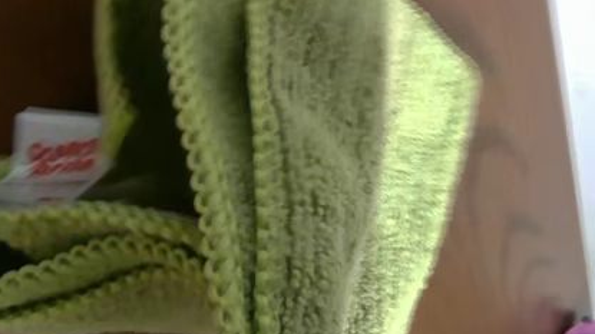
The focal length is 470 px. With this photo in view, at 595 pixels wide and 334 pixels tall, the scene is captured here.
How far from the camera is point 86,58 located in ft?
0.349

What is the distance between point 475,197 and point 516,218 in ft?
0.302

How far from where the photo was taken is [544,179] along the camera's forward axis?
1.227ft

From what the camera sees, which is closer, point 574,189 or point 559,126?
point 559,126

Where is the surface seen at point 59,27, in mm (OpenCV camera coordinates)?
(-52, -30, 101)

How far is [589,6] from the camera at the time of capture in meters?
0.300

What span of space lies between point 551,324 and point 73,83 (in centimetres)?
60.8

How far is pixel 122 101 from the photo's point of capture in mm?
102

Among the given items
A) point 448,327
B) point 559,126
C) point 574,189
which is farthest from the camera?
point 574,189

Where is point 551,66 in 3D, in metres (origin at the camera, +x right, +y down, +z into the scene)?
(0.171, -0.067, 0.319)

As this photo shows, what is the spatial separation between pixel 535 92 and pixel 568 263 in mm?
307

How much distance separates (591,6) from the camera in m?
0.299

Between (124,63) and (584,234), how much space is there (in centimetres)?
58.8

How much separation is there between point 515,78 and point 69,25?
25.4cm

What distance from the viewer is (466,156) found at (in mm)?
262

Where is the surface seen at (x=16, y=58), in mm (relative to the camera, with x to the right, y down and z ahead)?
(-58, -23, 96)

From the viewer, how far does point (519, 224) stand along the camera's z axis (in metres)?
0.363

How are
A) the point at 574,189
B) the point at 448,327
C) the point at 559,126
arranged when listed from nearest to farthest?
1. the point at 448,327
2. the point at 559,126
3. the point at 574,189

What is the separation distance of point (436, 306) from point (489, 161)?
95mm

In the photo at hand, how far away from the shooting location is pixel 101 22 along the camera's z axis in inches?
4.02

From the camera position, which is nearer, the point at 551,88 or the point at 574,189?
the point at 551,88

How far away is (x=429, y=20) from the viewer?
0.201 meters
